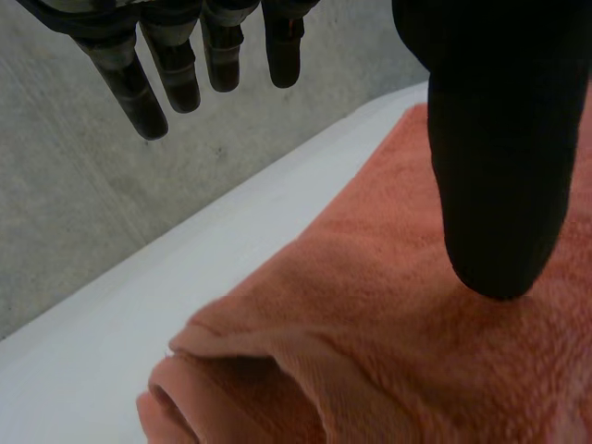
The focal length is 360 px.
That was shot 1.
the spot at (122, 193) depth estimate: 600 mm.
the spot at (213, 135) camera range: 688 mm.
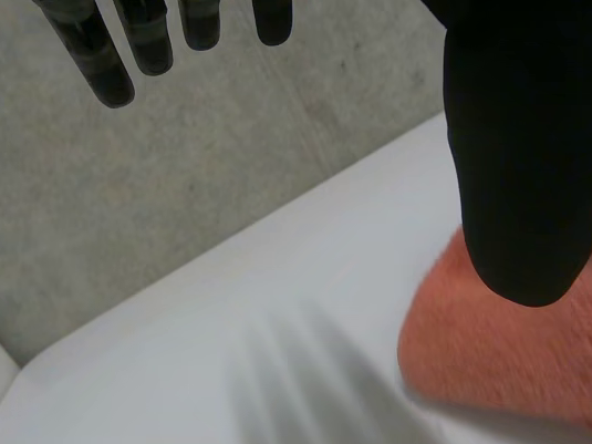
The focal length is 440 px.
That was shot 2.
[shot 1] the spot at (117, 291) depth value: 443 mm.
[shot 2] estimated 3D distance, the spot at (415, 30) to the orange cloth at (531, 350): 643 mm.
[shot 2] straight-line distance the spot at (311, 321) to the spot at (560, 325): 185 mm.
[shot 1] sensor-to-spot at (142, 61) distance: 610 mm.
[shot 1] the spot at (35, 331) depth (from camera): 462 mm.
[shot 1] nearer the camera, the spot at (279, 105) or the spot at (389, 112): The spot at (389, 112).
